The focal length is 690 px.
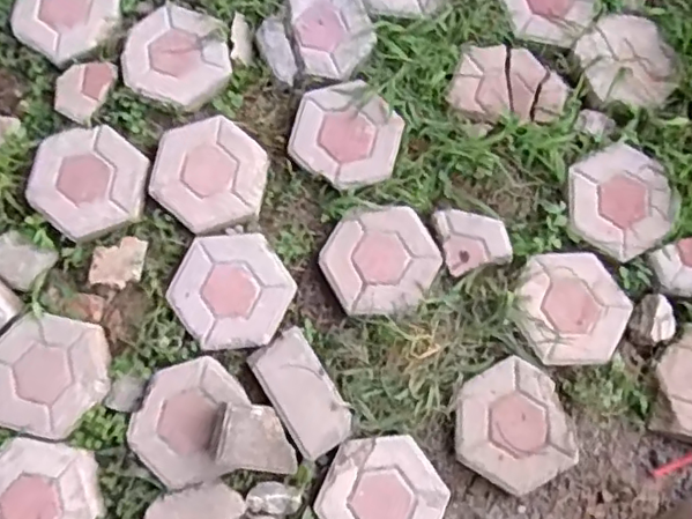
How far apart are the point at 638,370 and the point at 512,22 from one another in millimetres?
686

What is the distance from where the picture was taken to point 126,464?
1.186 meters

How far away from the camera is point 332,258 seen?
48.92 inches

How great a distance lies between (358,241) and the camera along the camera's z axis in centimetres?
123.8

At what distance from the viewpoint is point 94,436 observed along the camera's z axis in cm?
119.2

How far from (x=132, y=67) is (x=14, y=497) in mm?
785

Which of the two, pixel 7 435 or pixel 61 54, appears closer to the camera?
pixel 7 435

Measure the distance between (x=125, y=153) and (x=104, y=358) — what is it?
371 mm

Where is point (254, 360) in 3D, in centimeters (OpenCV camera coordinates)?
(-15.9, 17.5, 121.0)

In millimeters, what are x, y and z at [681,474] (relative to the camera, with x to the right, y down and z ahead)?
(575, 368, 1182)

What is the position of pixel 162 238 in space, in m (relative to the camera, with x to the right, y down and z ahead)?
(-0.335, -0.039, 1.259)

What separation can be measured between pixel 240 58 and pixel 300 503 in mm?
821

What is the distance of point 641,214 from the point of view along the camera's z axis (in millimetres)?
1236

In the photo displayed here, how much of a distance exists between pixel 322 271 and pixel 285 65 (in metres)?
0.404

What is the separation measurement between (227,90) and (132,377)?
0.557m

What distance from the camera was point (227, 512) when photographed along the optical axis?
45.91 inches

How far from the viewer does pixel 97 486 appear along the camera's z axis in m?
1.170

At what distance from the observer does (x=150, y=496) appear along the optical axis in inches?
46.15

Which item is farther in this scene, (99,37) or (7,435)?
(99,37)

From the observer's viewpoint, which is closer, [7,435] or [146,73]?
[7,435]

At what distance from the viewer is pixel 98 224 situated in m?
1.237
